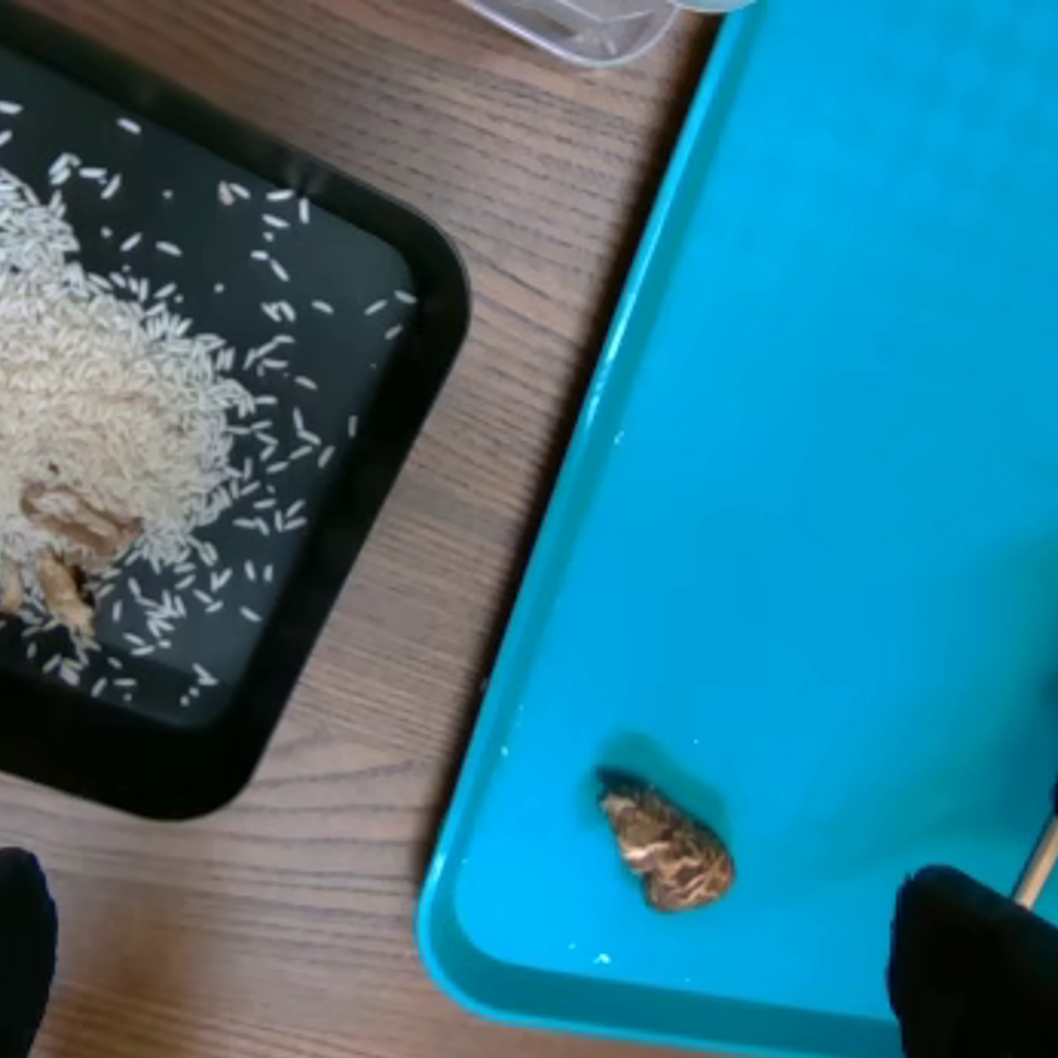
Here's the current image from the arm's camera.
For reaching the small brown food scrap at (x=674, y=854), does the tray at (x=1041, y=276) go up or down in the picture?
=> down
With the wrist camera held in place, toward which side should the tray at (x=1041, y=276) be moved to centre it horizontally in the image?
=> left
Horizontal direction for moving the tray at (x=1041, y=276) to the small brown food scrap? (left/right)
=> left
